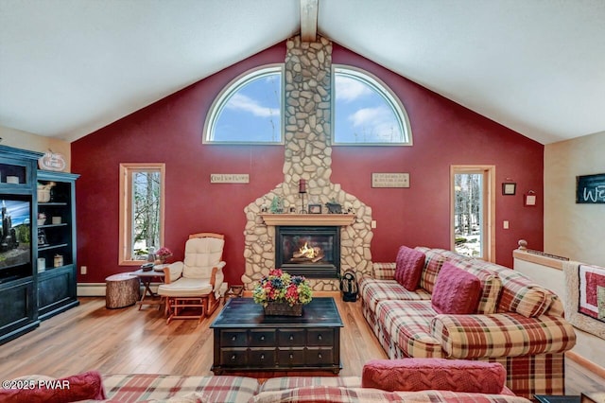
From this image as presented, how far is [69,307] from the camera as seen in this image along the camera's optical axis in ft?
12.9

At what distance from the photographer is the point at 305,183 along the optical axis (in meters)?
4.55

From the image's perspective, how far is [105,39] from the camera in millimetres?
2982

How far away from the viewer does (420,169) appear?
464cm

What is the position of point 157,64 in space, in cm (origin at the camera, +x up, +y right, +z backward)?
(182, -193, -370)

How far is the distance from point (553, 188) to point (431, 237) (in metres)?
2.08

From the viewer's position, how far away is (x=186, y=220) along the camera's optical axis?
4.56 m

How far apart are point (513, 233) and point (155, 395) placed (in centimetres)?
538

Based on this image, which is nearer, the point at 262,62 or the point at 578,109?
the point at 578,109

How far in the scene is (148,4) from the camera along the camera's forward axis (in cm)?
283

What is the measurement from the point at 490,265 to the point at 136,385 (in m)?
3.07

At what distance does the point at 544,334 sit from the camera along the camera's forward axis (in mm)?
1991

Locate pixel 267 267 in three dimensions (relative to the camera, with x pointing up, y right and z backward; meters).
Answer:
(-1.08, -0.58, -4.58)

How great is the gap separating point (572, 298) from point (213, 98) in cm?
520

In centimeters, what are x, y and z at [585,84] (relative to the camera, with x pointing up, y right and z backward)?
(131, 317, -311)

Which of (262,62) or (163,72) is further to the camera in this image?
(262,62)

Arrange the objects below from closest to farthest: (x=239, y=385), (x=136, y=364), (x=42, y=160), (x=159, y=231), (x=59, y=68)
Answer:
(x=239, y=385), (x=136, y=364), (x=59, y=68), (x=42, y=160), (x=159, y=231)

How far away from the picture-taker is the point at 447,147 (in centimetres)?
464

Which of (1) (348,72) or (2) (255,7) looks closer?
(2) (255,7)

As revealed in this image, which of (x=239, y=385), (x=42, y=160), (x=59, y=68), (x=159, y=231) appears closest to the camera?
(x=239, y=385)

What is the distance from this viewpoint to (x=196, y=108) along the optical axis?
4.61 metres

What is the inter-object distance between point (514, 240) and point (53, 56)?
675cm

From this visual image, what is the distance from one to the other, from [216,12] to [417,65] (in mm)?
2847
